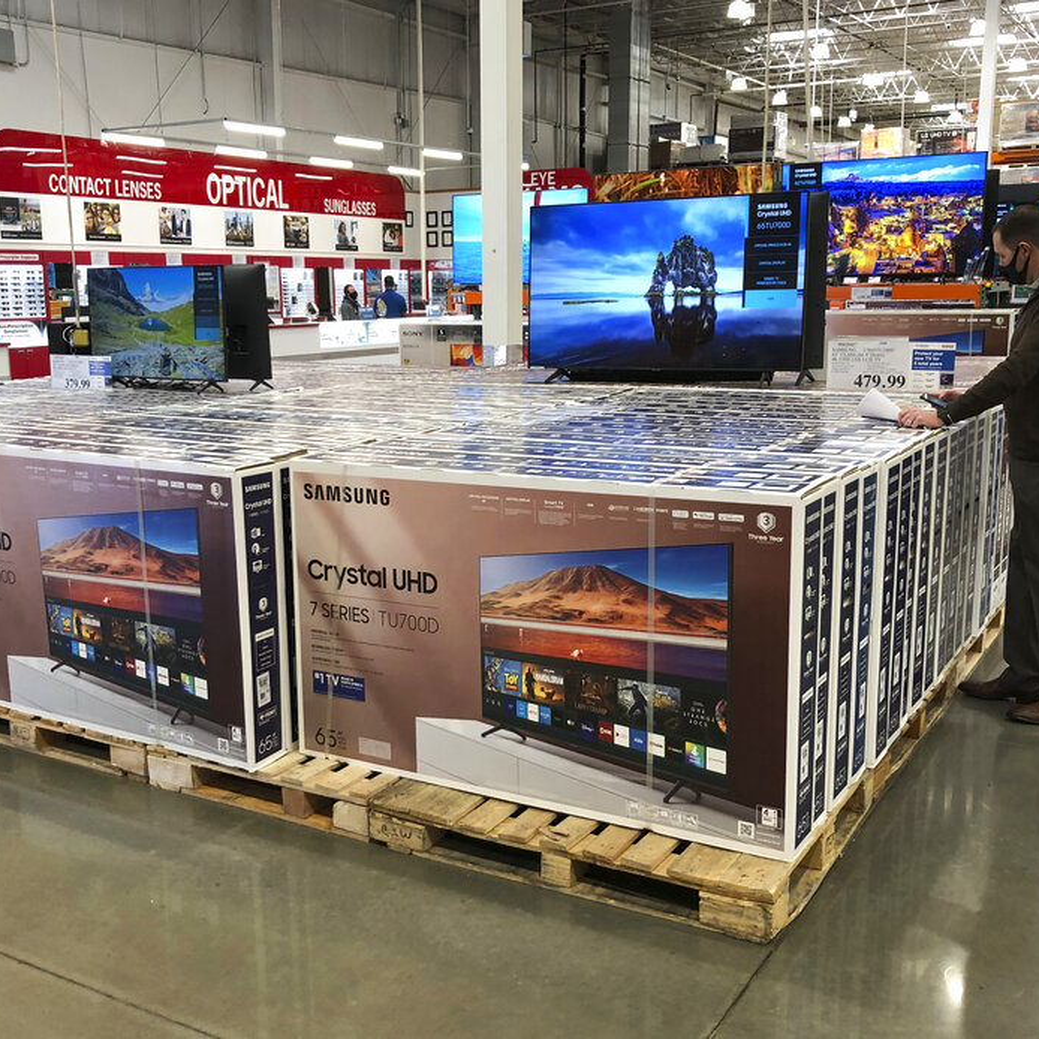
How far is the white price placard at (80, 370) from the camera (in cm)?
657.8
